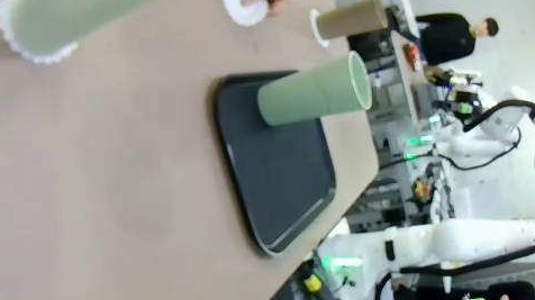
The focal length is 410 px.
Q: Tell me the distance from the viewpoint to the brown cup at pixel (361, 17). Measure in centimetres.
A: 89
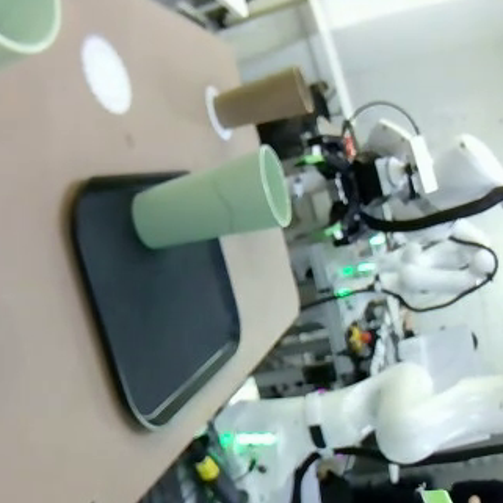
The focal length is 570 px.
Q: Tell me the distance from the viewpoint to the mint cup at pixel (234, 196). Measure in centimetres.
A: 56
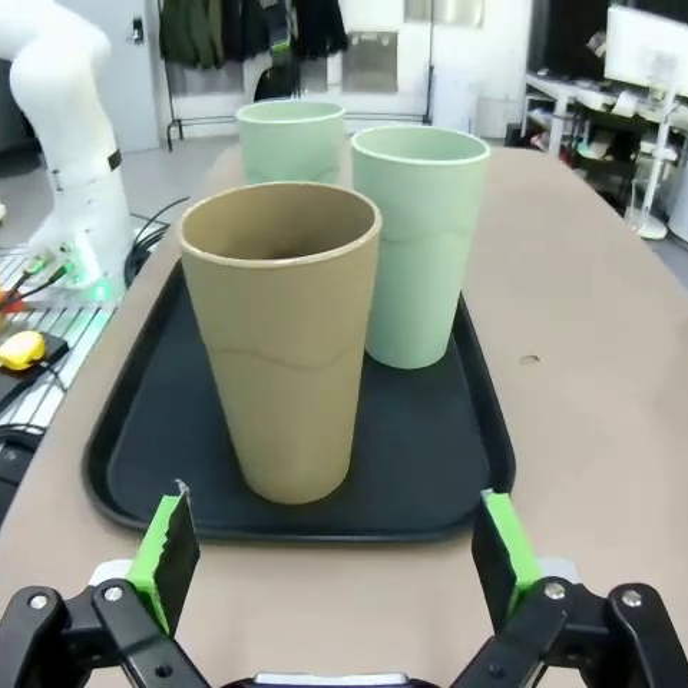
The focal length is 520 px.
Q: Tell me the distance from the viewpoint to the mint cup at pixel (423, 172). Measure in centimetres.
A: 27
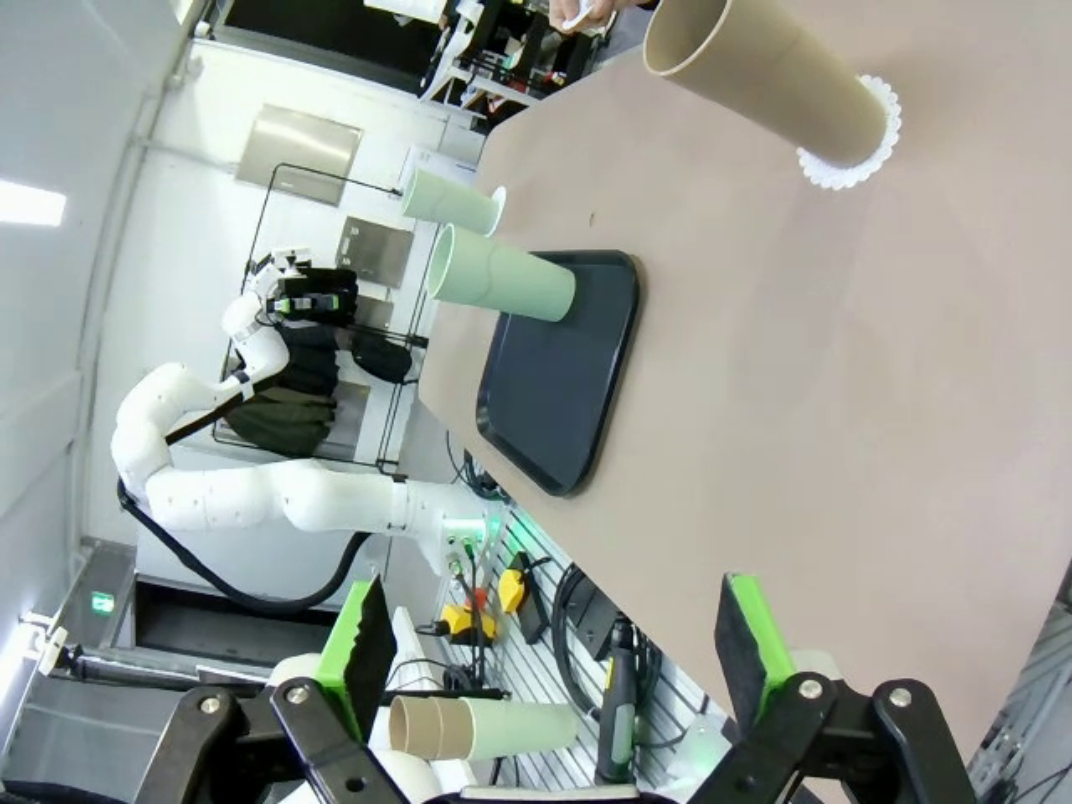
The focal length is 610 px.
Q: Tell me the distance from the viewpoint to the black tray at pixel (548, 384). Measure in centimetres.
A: 72
